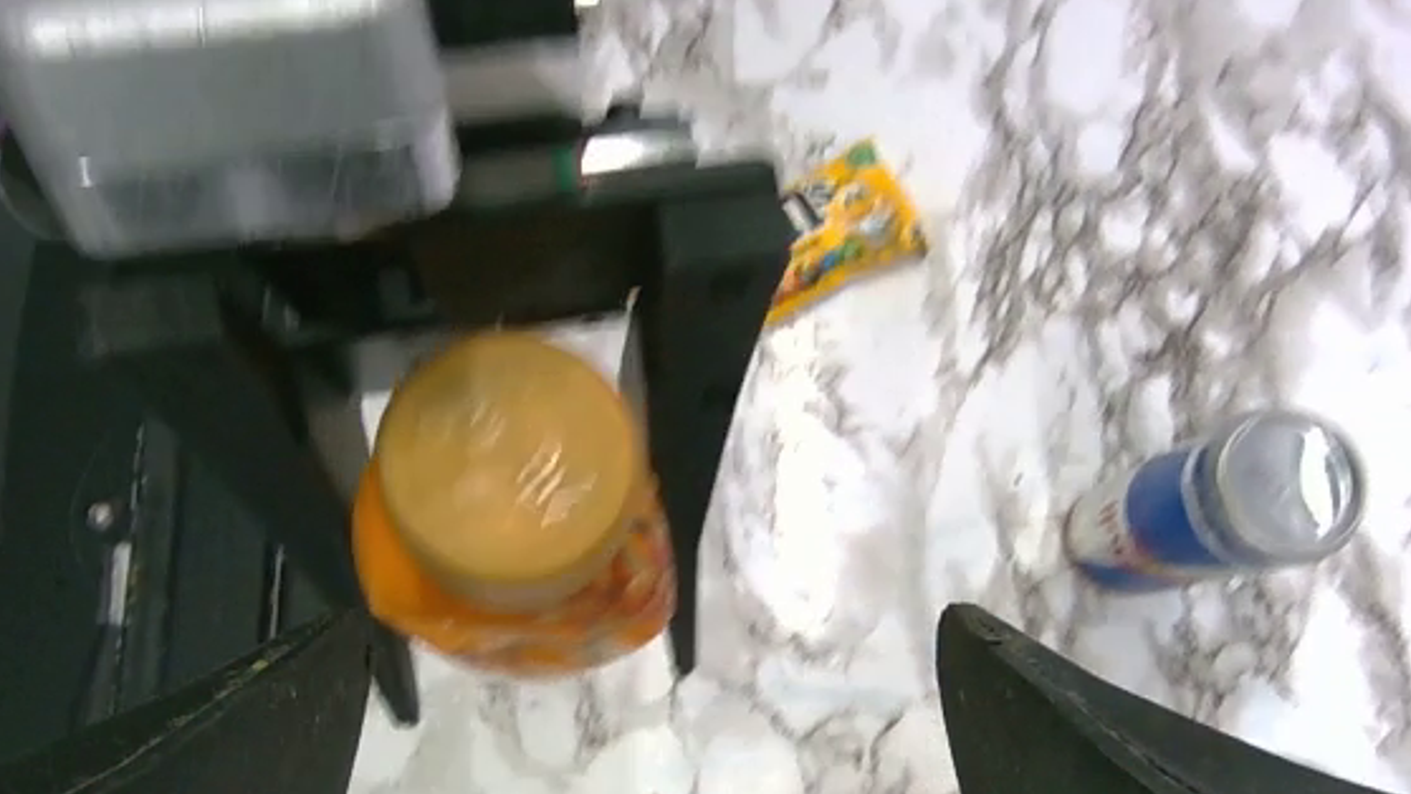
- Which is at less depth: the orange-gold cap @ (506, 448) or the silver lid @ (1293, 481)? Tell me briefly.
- The orange-gold cap is in front.
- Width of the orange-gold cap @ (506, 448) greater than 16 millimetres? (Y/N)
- Y
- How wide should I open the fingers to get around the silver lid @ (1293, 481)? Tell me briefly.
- Around 47 millimetres, I'd say.
